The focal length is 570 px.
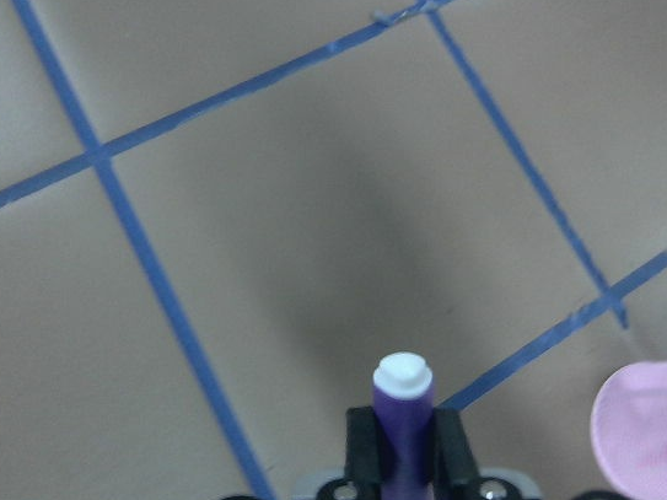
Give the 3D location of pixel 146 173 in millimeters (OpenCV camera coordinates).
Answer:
(-115, -47, 356)

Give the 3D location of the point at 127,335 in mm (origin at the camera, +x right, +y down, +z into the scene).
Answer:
(-118, 49, 332)

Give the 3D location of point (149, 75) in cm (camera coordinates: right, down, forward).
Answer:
(-11.9, -11.3, 37.1)

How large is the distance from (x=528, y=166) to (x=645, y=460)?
19.3 cm

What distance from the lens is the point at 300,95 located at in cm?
38.0

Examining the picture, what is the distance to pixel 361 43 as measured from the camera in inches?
15.52

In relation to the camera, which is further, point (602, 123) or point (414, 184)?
point (602, 123)

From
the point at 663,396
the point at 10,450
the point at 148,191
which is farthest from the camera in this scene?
the point at 148,191

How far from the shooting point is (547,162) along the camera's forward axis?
0.39 meters

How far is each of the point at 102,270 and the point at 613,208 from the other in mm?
333

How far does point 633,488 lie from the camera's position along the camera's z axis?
324 mm

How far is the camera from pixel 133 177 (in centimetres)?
35.4

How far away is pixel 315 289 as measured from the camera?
1.146 ft

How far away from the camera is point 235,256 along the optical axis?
1.146 feet

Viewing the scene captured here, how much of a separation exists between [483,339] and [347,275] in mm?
94

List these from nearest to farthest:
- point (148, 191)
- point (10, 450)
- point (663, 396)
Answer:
point (663, 396), point (10, 450), point (148, 191)

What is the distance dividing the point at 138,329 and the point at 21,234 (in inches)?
3.50

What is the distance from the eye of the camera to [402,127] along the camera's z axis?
0.38 meters

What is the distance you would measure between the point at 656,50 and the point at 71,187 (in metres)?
0.42

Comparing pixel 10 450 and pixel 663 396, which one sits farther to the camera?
pixel 10 450

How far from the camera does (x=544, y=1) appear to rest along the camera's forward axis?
420 millimetres

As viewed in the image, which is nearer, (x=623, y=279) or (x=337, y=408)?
(x=337, y=408)

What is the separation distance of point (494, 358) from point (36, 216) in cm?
28.8
